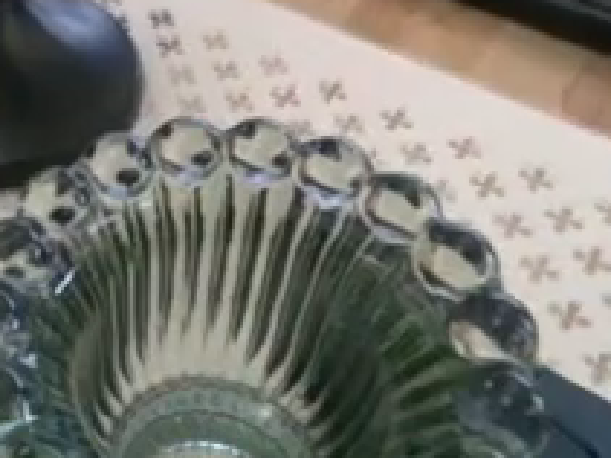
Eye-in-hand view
Query: Depth estimate for the spot at pixel column 331, row 111, please. A rough figure will do.
Result: About 9 inches
Query: Depth estimate for the spot at pixel column 65, row 363, please. A rough figure will do.
Result: About 3 inches
Query: Depth estimate for the spot at pixel column 540, row 253, please. A rough figure will do.
Result: About 8 inches
Query: Depth estimate for the spot at pixel column 166, row 213, please. A rough figure will do.
Result: About 3 inches
Query: Depth estimate for the spot at pixel column 189, row 337, please. A rough figure will do.
Result: About 3 inches
